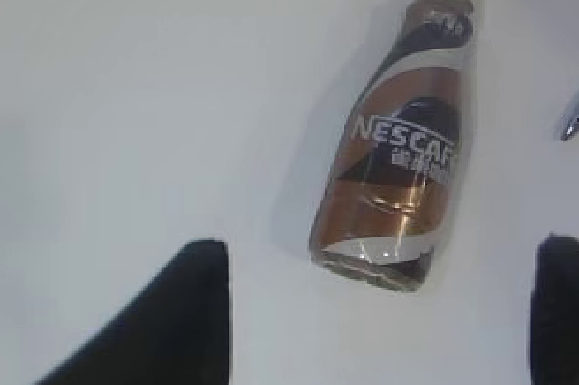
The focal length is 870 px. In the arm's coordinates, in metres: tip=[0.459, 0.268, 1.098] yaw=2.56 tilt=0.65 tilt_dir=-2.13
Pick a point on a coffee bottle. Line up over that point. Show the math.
Coffee bottle: pixel (399, 143)
Going straight down, the gripper lands at: (381, 317)
Gap right in the picture: about 0.008 m
Gap up in the picture: about 0.076 m
Picture right, in the arm's axes = (cos(yaw), sin(yaw)) = (cos(2.56), sin(2.56)) = (-0.836, 0.549)
Picture up, in the arm's axes = (-sin(yaw), cos(yaw)) = (-0.549, -0.836)
Move = gap right * picture right + gap up * picture up = 0.008 * (-0.836, 0.549) + 0.076 * (-0.549, -0.836) = (-0.048, -0.059) m
Goal = tip + move = (0.459, 0.268) + (-0.048, -0.059) = (0.411, 0.209) m
Distance to move = sqrt((-0.048)^2 + (-0.059)^2) = 0.076 m
Lined up before moving (within 0.02 m)? 0.076 >= 0.02, so no
